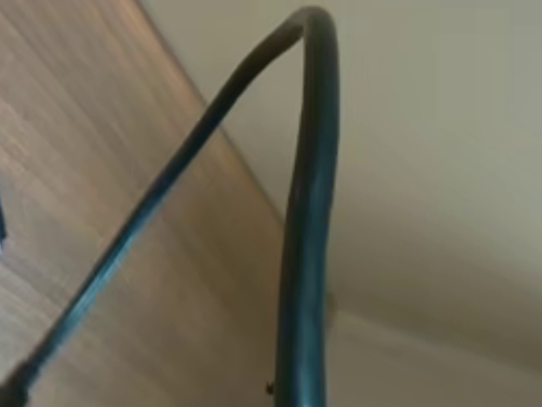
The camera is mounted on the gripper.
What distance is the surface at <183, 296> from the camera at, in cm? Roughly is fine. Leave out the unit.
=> 73
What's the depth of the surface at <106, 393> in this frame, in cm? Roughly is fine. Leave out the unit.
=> 65
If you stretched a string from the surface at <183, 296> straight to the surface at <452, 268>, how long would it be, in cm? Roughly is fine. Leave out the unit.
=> 31
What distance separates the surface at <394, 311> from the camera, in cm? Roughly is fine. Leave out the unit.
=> 101
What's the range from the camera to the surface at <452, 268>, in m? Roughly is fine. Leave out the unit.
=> 0.79
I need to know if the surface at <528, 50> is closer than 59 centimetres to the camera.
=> Yes.
